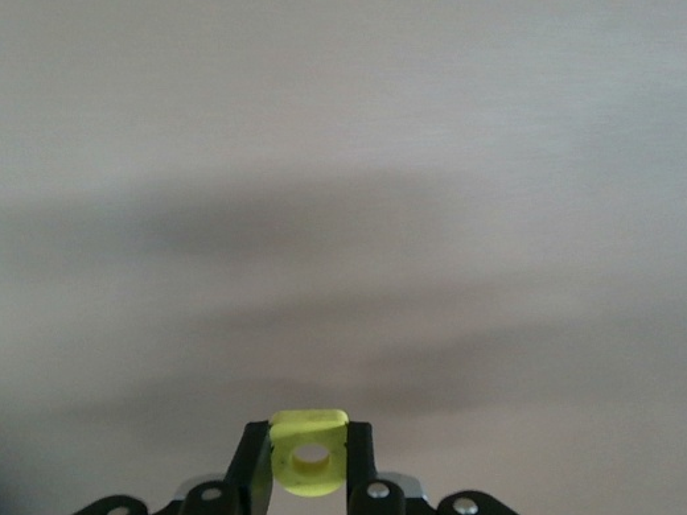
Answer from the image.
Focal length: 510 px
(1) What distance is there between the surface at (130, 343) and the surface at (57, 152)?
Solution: ~7.7 centimeters
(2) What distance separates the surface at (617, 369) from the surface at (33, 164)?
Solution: ~23.3 centimeters
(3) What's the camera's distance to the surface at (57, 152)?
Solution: ~18.8 centimeters
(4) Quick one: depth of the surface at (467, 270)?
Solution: ~18.9 centimeters
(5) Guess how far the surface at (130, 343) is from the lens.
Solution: ~20.1 centimeters
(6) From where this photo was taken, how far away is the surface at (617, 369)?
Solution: ~19.3 centimeters
